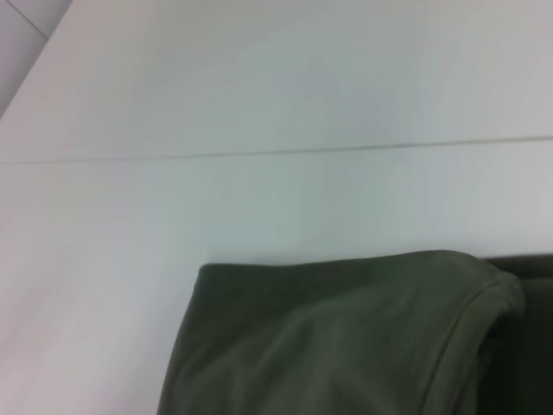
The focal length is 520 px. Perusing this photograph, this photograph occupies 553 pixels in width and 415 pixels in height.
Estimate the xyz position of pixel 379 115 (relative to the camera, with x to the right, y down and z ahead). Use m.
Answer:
(0.074, -0.071, 0.396)

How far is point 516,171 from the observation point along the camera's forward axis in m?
0.320

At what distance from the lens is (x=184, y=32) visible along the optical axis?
1.977 ft

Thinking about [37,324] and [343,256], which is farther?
[37,324]

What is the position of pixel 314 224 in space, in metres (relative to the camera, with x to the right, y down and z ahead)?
(0.023, 0.010, 0.371)

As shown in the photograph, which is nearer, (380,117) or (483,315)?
(483,315)

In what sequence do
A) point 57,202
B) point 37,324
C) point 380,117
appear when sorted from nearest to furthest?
point 380,117
point 37,324
point 57,202

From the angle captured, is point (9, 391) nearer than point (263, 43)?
Yes

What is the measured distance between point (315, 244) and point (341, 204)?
0.112ft

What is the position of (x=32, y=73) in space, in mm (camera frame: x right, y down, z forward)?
(-352, -193, 748)

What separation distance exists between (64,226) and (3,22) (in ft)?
1.321

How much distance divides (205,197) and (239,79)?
135 mm

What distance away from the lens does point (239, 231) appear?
400mm

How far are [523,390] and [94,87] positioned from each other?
0.562 metres

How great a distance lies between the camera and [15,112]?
27.83 inches

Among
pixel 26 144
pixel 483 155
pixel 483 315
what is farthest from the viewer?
pixel 26 144

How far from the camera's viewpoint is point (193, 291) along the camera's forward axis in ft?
1.193

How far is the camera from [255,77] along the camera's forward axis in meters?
0.495

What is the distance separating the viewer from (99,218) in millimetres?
493

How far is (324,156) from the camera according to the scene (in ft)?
1.312

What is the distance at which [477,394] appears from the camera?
0.263m

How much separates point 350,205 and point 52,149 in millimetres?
400

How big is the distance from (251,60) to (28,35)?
17.43 inches
